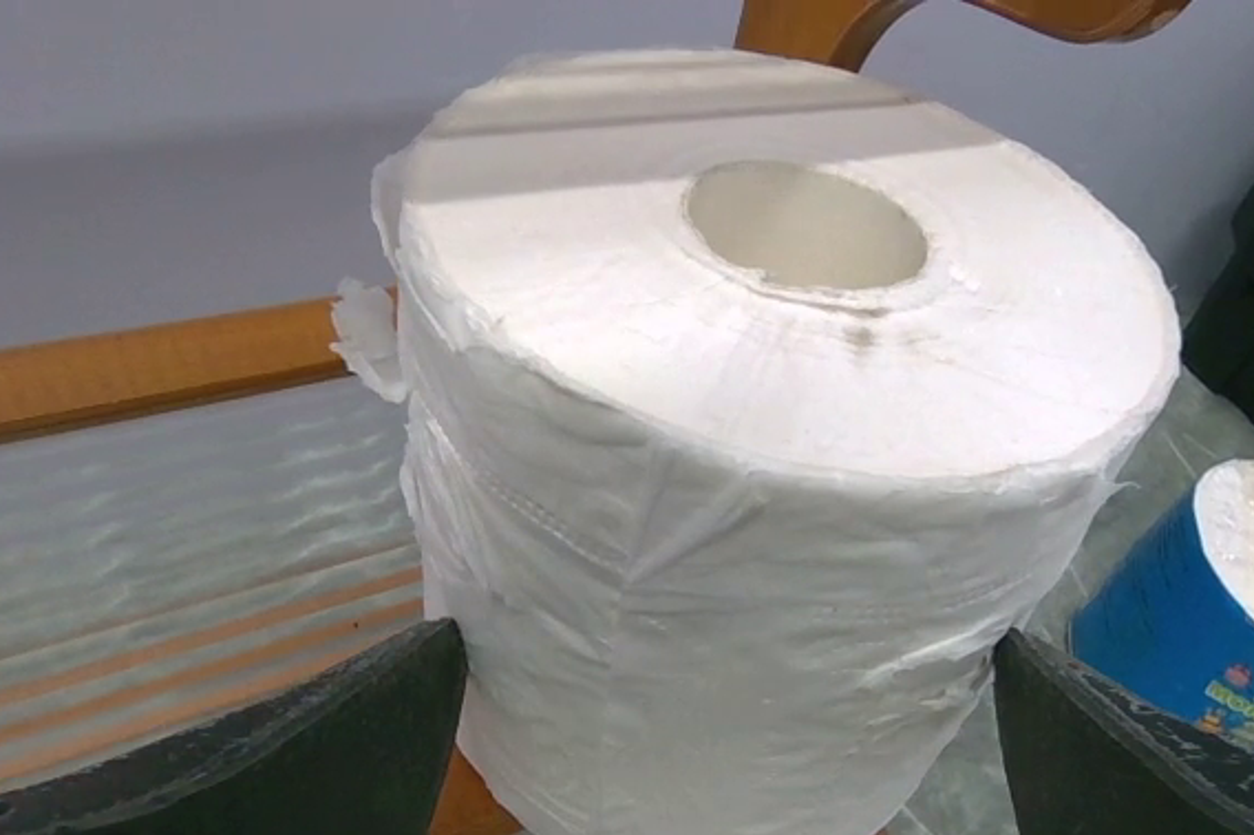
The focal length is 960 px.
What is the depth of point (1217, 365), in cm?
58.7
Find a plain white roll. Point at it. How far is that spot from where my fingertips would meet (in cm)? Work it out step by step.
Where the fingertips would meet: pixel (724, 648), depth ≈ 14.9 cm
Plain white roll: pixel (782, 370), depth ≈ 10.8 cm
Forward = object depth − fingertip depth = 10.8 − 14.9 = -4.1 cm
Right of the fingertips ≈ 0.8 cm
Down from the fingertips ≈ -3.6 cm
Straight-line distance = √(forward² + right² + down²) = √((-4.1)² + 0.8² + (-3.6)²) = 5.5 cm
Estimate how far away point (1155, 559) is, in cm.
38.1
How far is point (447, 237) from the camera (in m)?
0.11
